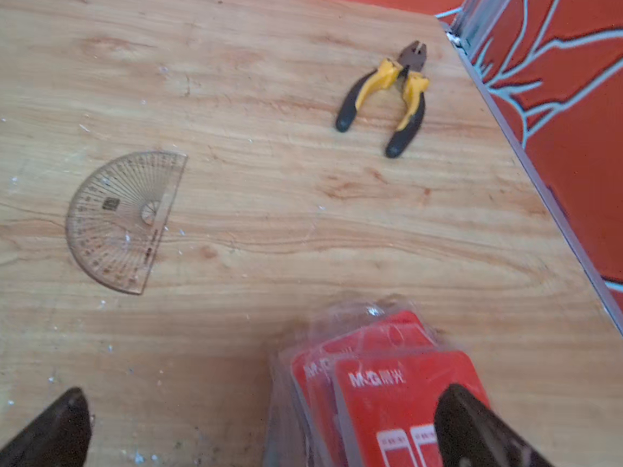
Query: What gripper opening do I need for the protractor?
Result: about 5.7 centimetres
